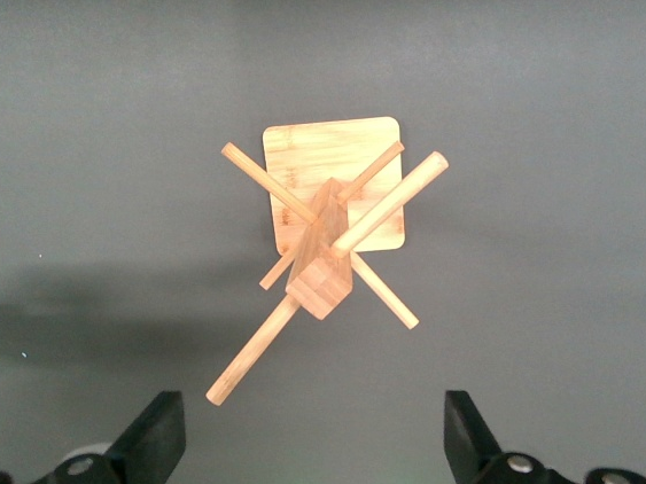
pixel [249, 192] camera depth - 56 cm.
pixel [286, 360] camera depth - 61 cm.
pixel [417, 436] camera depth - 64 cm.
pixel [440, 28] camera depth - 50 cm.
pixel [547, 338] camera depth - 59 cm.
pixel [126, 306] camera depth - 60 cm.
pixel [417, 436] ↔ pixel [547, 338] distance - 23 cm.
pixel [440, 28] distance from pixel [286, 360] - 46 cm.
